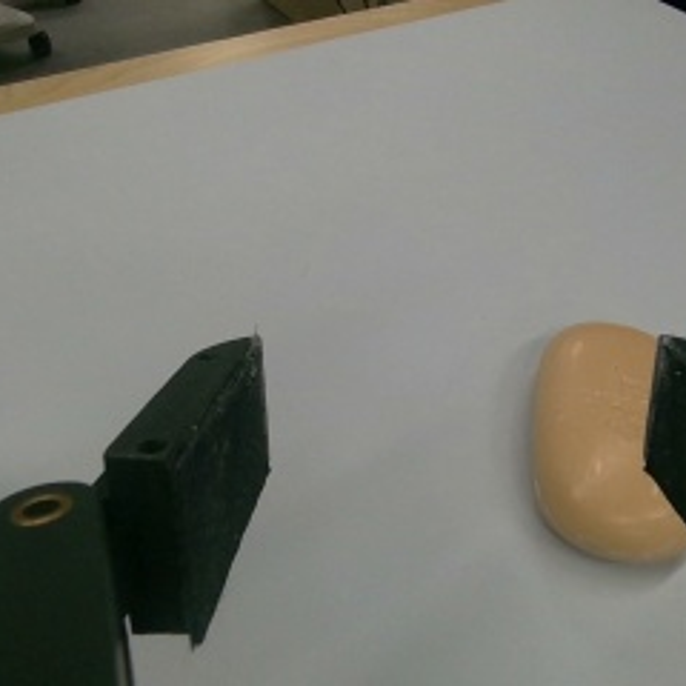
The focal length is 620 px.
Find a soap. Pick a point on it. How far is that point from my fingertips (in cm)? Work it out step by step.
Where the fingertips would meet: at (444, 384), depth ~ 11.4 cm
Soap: at (598, 441), depth ~ 19.5 cm
Ahead = object depth - fingertip depth = 19.5 - 11.4 = 8.1 cm
Right of the fingertips ~ 5.6 cm
Down from the fingertips ~ 2.3 cm
Total distance = sqrt(ahead**2 + right**2 + down**2) = sqrt(8.1**2 + 5.6**2 + 2.3**2) = 10.1 cm
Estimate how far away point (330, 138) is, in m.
0.342
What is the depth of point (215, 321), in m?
0.251
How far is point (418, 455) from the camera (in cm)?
21.6
